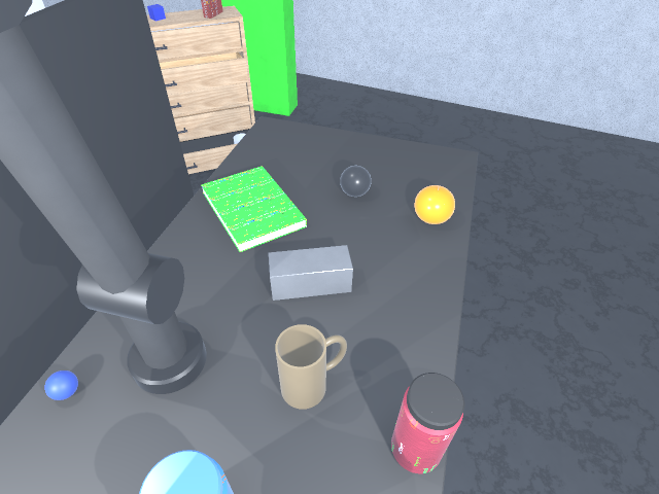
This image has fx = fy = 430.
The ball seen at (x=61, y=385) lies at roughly 0.589 m from the camera.
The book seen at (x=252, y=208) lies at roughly 0.880 m from the camera.
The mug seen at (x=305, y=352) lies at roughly 0.617 m from the camera.
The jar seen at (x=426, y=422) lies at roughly 0.450 m from the camera.
